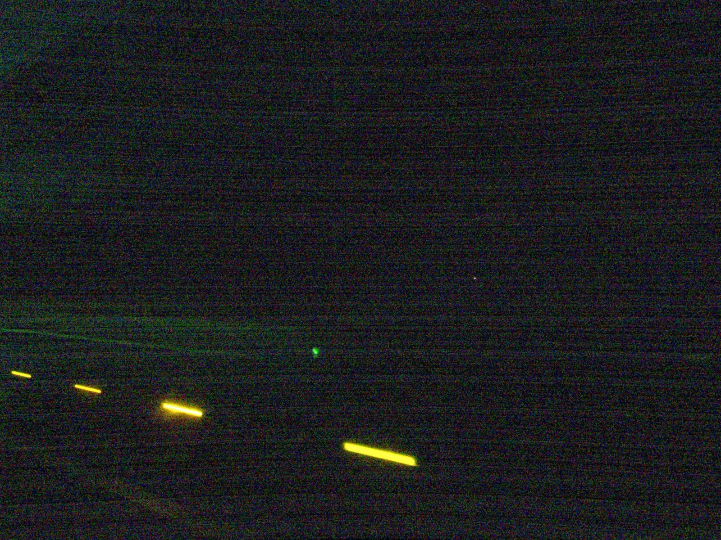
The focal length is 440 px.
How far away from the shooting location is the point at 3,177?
5078mm

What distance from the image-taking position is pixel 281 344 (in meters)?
2.75

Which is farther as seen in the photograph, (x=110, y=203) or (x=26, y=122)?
(x=26, y=122)

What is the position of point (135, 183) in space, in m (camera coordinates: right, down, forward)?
(-1.82, -0.67, 3.64)

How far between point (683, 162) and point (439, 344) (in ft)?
4.07

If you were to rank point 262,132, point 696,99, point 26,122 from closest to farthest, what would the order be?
point 696,99 < point 262,132 < point 26,122

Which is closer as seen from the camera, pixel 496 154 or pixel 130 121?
pixel 496 154

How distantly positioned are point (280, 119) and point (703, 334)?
2408 mm

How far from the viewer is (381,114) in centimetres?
241

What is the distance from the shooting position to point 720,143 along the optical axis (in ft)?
5.41

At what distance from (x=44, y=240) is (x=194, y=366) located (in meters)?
2.46

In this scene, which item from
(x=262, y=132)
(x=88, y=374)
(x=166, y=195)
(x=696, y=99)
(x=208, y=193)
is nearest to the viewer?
(x=696, y=99)

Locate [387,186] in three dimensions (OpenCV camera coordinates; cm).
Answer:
(14, -42, 235)

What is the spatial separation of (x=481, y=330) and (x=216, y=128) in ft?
7.53

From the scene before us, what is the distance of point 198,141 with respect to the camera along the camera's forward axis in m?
3.21

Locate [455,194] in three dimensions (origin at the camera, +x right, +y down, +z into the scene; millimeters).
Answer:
(464, -356, 2155)

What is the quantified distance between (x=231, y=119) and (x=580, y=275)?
7.83ft

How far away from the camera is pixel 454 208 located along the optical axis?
7.41 feet

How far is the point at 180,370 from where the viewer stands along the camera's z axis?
3327 mm

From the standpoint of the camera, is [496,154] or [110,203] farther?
[110,203]

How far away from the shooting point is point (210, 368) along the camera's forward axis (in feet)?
10.2

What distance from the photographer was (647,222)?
173 centimetres

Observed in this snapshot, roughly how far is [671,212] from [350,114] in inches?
64.3
